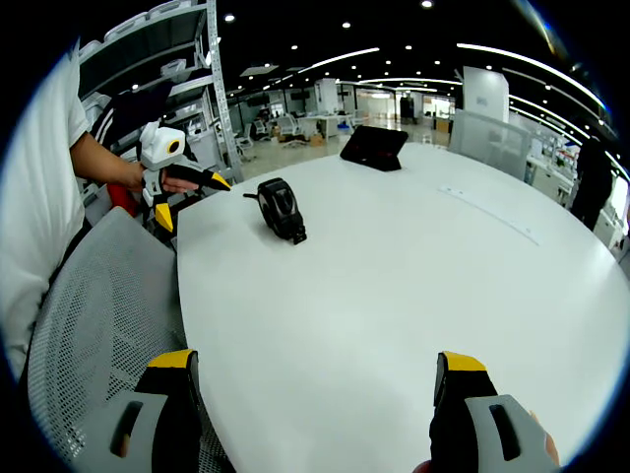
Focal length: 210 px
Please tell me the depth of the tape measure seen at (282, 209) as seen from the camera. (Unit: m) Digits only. 0.301
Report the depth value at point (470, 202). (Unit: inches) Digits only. 14.3
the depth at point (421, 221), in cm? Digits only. 32.3
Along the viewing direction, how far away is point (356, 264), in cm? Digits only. 26.2
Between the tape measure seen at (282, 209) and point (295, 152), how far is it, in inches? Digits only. 157.3
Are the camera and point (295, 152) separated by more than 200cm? yes
